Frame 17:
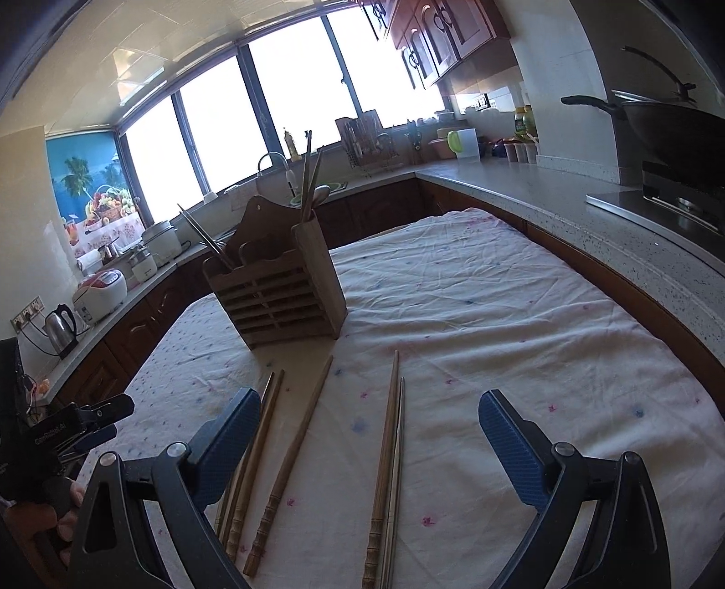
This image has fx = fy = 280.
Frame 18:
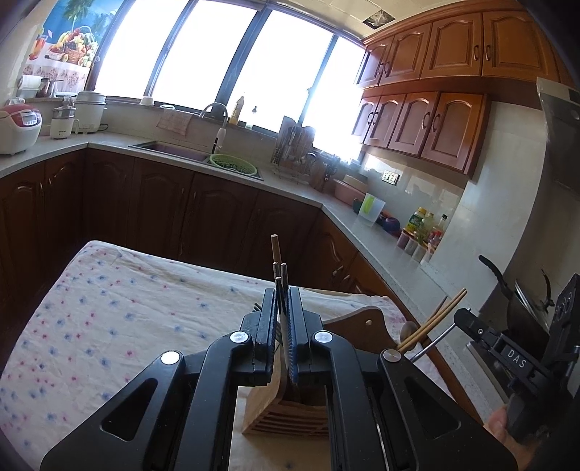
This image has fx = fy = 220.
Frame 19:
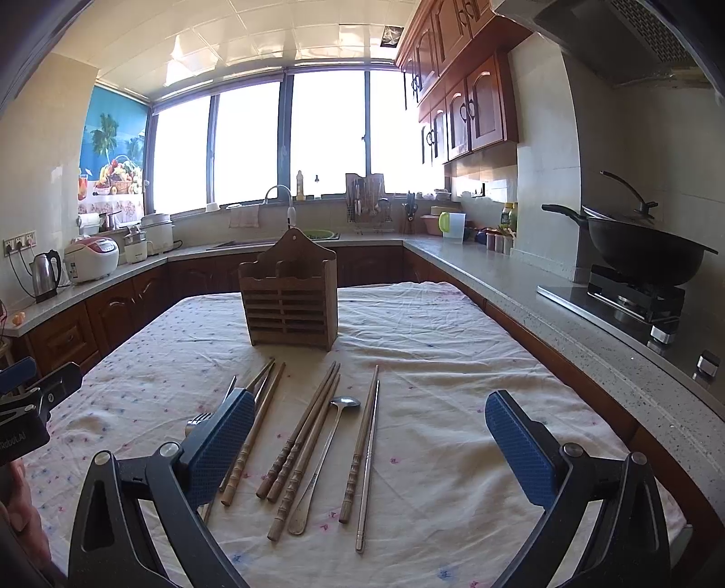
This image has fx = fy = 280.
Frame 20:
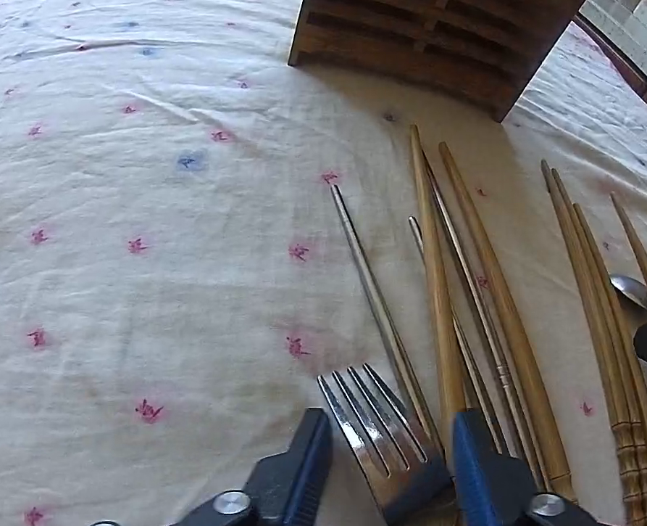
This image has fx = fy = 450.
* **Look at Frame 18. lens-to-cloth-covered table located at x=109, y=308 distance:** 0.254 meters.
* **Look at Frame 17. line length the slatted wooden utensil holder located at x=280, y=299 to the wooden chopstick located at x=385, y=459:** 0.213 meters.
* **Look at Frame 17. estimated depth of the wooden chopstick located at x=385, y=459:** 0.174 meters.
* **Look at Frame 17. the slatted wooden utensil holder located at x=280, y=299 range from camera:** 0.319 meters.
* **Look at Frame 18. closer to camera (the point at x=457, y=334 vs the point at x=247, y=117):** The point at x=457, y=334.
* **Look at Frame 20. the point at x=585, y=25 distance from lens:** 0.531 meters.
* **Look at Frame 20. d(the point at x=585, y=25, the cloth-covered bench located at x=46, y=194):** 0.714 meters.
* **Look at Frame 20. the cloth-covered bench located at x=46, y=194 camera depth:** 0.149 meters.
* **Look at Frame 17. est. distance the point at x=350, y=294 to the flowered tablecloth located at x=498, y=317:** 0.220 meters.
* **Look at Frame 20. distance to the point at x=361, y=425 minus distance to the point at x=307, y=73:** -0.108 meters.
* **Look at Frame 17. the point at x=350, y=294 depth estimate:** 0.416 meters.
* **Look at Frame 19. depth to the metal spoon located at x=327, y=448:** 0.238 meters.
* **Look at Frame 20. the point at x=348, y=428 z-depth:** 0.126 meters.
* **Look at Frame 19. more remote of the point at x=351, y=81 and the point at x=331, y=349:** The point at x=351, y=81.
